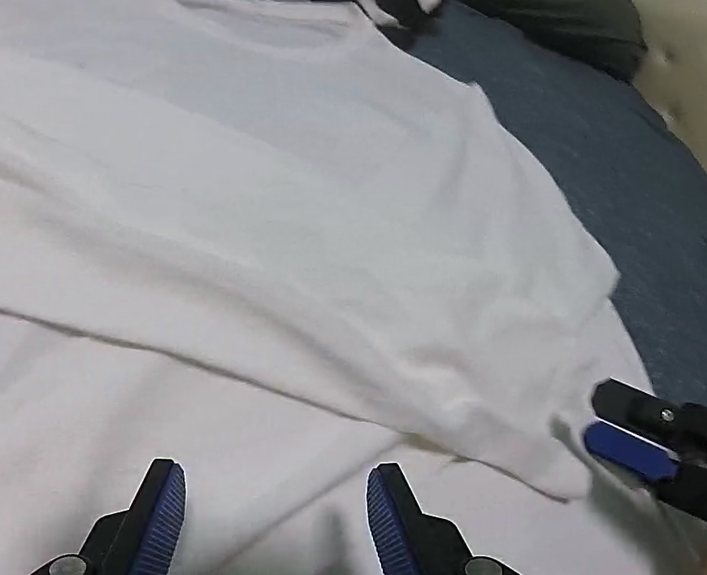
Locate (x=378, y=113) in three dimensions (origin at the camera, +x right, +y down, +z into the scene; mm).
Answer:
(20, -119, 334)

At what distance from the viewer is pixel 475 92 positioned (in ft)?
1.45

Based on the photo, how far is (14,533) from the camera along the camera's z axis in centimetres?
9.8

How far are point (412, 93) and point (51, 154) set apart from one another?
0.937 feet

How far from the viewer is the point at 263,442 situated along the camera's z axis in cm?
15.1

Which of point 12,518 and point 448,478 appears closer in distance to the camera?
point 12,518

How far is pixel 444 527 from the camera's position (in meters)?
0.09

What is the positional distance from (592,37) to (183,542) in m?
1.05

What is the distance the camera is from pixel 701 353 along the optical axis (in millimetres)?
396

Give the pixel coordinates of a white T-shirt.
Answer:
[151, 240]

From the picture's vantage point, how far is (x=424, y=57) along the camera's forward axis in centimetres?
50.4

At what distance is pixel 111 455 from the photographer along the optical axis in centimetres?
12.5

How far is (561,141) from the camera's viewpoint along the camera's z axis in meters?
0.53

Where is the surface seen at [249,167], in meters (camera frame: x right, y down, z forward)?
(-0.048, -0.058, 0.233)

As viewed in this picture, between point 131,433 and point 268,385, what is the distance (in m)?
0.05

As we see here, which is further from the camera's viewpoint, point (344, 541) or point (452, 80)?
point (452, 80)

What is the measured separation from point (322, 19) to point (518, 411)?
0.36m
